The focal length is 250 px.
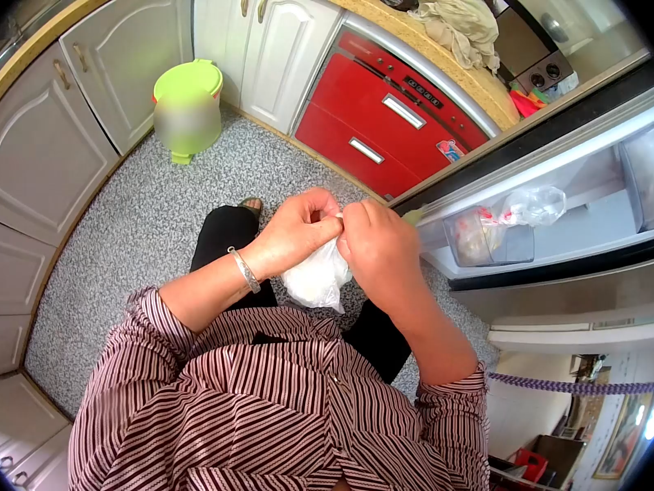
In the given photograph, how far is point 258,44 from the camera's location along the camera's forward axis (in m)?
0.63

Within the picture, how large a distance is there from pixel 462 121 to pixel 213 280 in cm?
74.8

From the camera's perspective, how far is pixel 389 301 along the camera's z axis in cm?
26.7

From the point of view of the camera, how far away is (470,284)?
123.1 cm

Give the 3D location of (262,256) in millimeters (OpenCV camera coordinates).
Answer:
(-70, 12, 266)

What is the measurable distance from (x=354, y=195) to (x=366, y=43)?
0.70m

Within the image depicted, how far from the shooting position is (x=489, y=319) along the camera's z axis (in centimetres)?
132.1

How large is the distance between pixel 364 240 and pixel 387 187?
0.86 m

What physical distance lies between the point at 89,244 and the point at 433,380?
1.22 m

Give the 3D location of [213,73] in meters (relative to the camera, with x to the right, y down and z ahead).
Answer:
(-0.402, -0.623, 0.682)

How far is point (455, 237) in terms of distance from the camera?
471 millimetres

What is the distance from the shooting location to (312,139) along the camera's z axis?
100.3 cm

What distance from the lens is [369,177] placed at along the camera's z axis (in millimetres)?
1054

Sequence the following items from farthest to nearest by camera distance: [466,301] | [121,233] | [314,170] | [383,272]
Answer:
[466,301] → [314,170] → [121,233] → [383,272]

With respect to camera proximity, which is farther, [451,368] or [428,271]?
[428,271]

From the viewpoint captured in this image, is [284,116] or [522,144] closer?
[522,144]

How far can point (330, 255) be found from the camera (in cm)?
31.8

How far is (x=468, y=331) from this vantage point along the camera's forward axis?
4.124 ft

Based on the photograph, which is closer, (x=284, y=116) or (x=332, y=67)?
(x=284, y=116)

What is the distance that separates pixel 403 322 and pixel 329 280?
0.11 meters

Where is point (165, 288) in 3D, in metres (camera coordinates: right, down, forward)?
(-0.194, 0.051, 0.255)

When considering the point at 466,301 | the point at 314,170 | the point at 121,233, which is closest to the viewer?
the point at 121,233

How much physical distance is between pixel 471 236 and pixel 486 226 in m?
0.04
